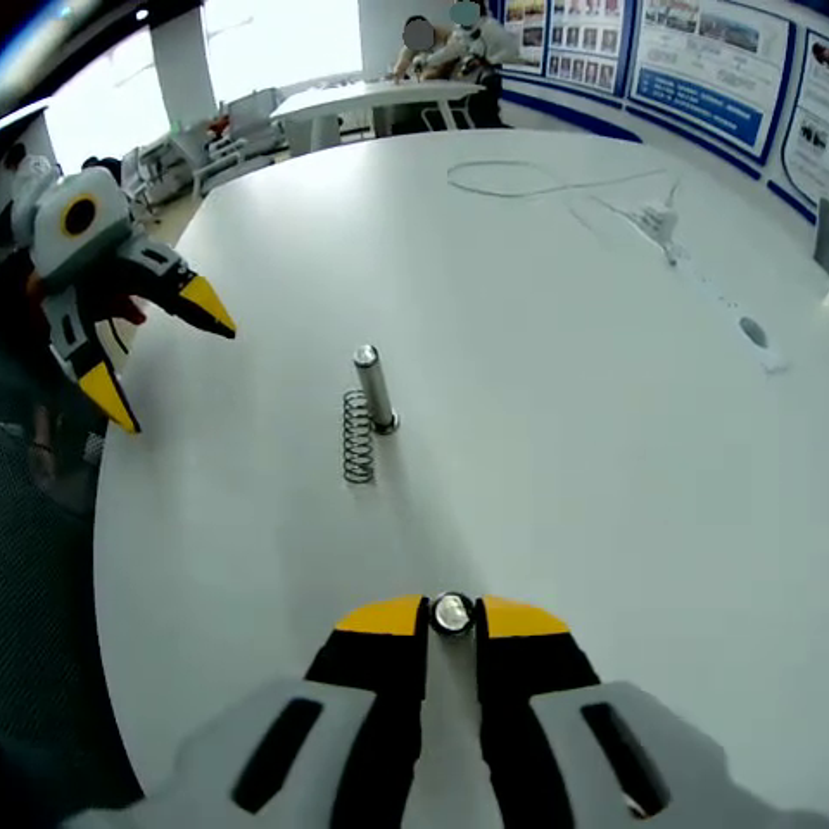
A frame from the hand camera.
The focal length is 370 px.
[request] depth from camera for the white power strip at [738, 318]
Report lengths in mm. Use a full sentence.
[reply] From where the picture was taken, the white power strip at [738, 318] is about 272 millimeters away.
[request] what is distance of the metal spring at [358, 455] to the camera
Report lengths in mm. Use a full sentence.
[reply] Looking through the camera, the metal spring at [358, 455] is about 192 millimeters away.
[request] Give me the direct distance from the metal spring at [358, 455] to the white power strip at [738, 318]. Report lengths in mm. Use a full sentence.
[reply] The segment joining the metal spring at [358, 455] and the white power strip at [738, 318] has a length of 367 millimeters.
